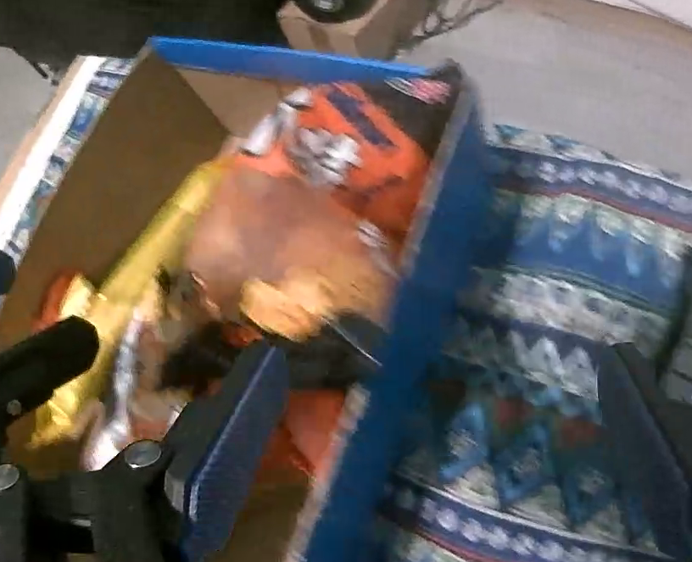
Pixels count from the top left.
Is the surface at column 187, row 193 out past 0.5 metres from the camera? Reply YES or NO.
NO
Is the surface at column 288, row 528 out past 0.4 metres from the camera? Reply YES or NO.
NO
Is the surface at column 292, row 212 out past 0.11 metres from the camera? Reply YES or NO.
YES
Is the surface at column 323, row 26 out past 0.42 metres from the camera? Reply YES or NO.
YES
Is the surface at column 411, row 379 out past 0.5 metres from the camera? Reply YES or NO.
NO
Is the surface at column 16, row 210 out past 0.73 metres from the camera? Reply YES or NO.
NO
